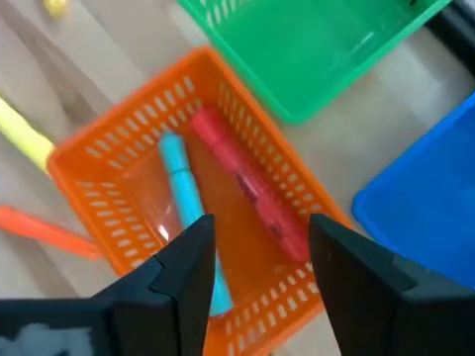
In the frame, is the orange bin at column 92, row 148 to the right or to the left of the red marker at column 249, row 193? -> Left.
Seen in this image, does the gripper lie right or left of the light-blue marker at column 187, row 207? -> Right.
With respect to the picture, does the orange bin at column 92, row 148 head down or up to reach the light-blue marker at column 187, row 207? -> Down.
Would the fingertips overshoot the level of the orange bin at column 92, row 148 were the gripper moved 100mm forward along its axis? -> Yes.
